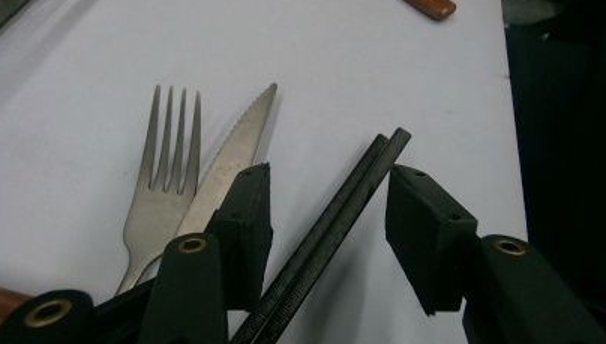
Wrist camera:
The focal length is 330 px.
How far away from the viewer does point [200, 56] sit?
about 164 millimetres

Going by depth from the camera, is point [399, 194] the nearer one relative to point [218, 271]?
no

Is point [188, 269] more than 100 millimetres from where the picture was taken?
no

